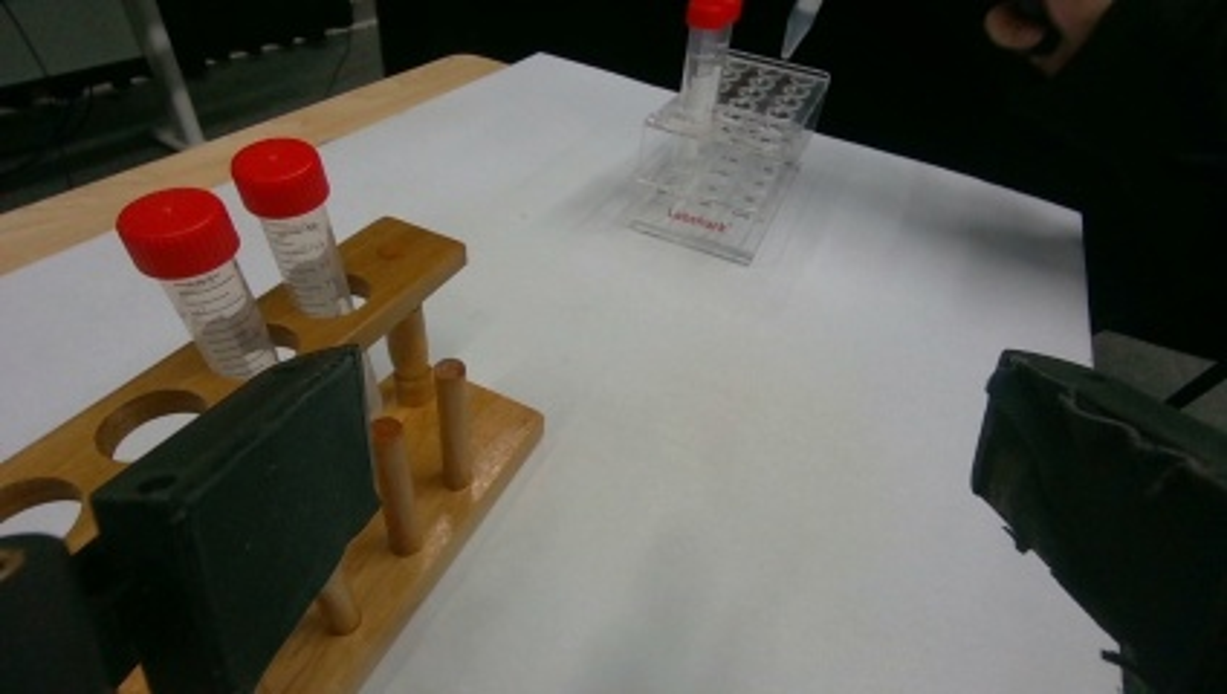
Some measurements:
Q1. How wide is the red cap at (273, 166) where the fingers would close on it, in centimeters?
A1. That'd be about 2.0 cm.

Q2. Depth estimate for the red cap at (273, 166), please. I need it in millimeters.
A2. Roughly 152 mm.

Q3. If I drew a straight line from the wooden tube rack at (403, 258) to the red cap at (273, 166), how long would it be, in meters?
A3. About 0.058 m apart.

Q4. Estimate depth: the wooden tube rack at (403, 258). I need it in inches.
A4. Its depth is about 8.2 in.

